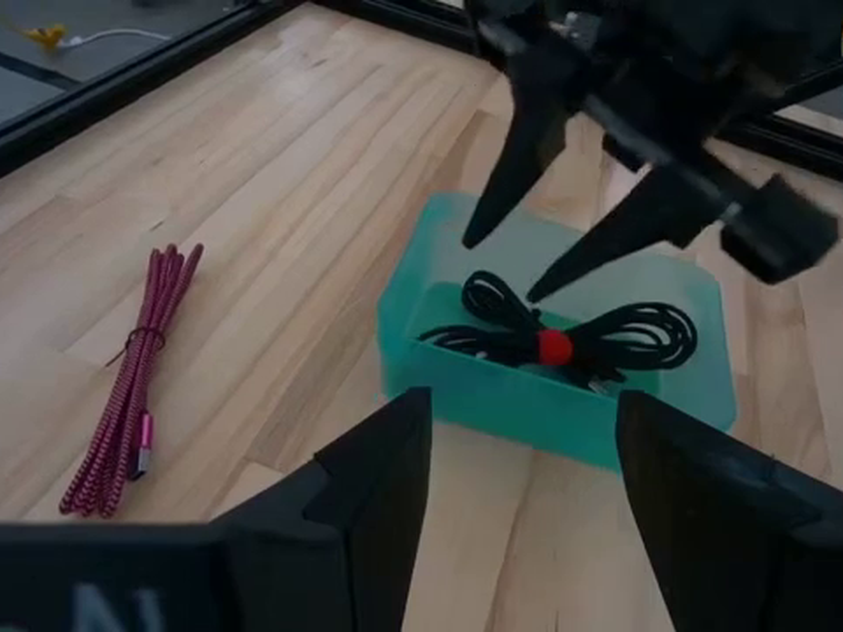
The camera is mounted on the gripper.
What distance along the pointing axis separates the jaws from the translucent teal plastic tray at column 513, row 402? [centimeters] -> Approx. 16.1 centimeters
